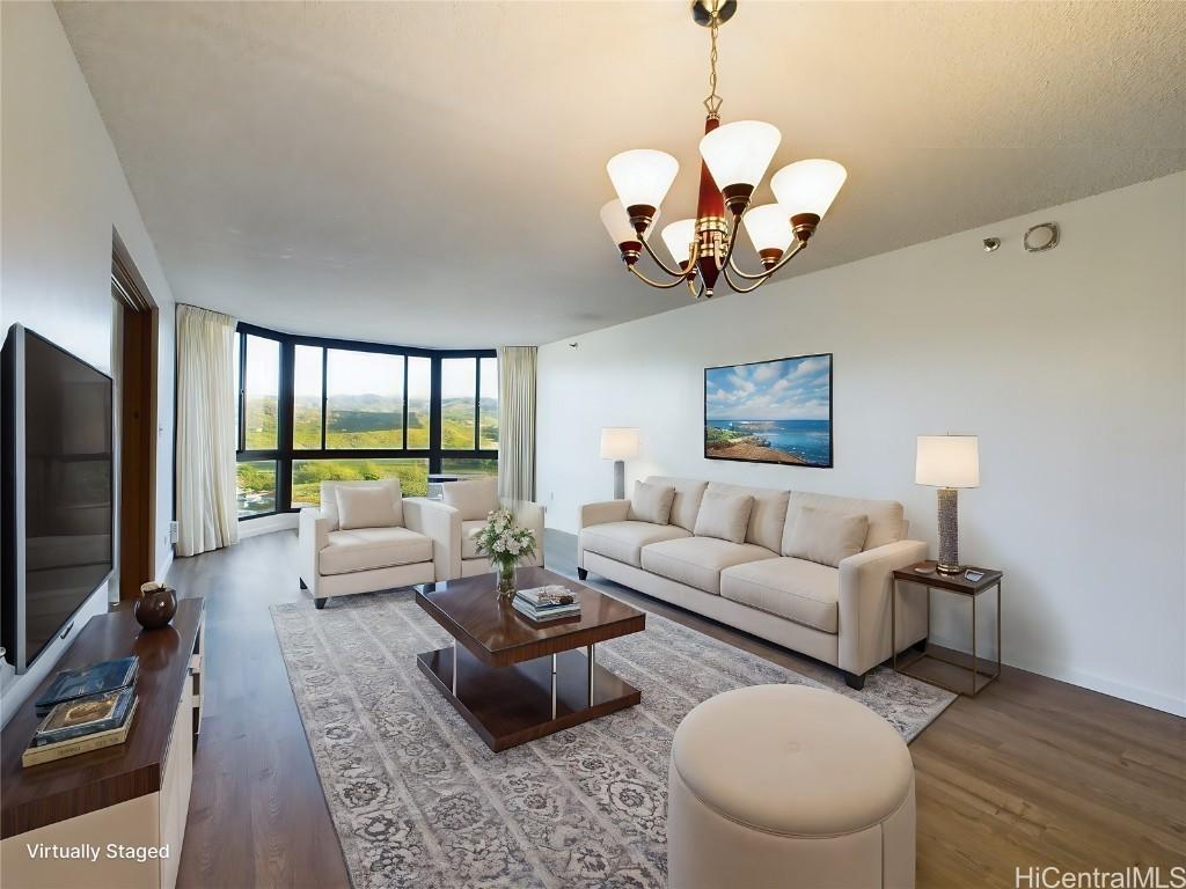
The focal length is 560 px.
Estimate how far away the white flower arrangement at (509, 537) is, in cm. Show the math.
Opposite edges: (487, 517), (534, 558)
Real size ≈ 32.6 cm
Size in pixels = sqrt((534 - 487)^2 + (558 - 517)^2) = 62 px
Distance from the camera = focal length * real size / size in pixels = 560 * 32.6 / 62 = 294.5 cm
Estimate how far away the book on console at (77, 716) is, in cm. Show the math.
Opposite edges: (36, 729), (135, 706)
Real size ≈ 24.4 cm
Size in pixels = sqrt((135 - 36)^2 + (729 - 706)^2) = 102 px
Distance from the camera = focal length * real size / size in pixels = 560 * 24.4 / 102 = 134.0 cm
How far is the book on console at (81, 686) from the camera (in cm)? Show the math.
Opposite edges: (38, 698), (138, 665)
Real size ≈ 28.9 cm
Size in pixels = sqrt((138 - 38)^2 + (698 - 665)^2) = 105 px
Distance from the camera = focal length * real size / size in pixels = 560 * 28.9 / 105 = 154.1 cm
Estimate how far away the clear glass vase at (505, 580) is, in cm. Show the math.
Opposite edges: (507, 562), (504, 598)
Real size ≈ 19.0 cm
Size in pixels = sqrt((507 - 504)^2 + (598 - 562)^2) = 36 px
Distance from the camera = focal length * real size / size in pixels = 560 * 19.0 / 36 = 295.6 cm
